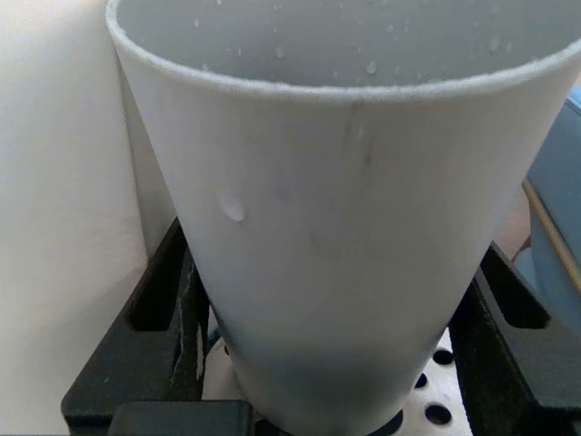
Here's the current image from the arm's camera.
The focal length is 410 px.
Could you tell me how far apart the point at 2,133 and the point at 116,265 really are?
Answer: 3.7 centimetres
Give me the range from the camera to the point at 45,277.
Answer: 8.5 centimetres
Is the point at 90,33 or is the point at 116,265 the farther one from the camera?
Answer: the point at 116,265
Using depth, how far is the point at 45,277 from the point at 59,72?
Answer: 4.2 centimetres
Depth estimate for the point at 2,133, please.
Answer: 7.0 centimetres
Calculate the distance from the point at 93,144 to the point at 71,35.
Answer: 2.0 centimetres
